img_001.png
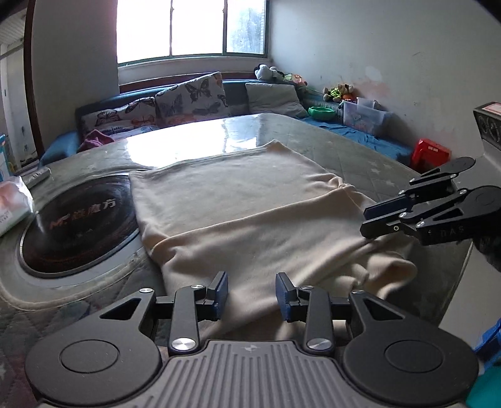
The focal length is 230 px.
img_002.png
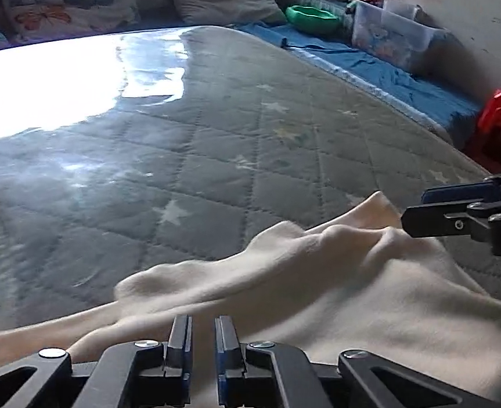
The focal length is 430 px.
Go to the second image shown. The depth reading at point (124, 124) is thirty-six centimetres.
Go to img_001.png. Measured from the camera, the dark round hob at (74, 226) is twenty-five centimetres away.
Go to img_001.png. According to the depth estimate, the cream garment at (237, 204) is twenty-eight centimetres from the camera.
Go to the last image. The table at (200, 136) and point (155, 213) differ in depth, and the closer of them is point (155, 213).
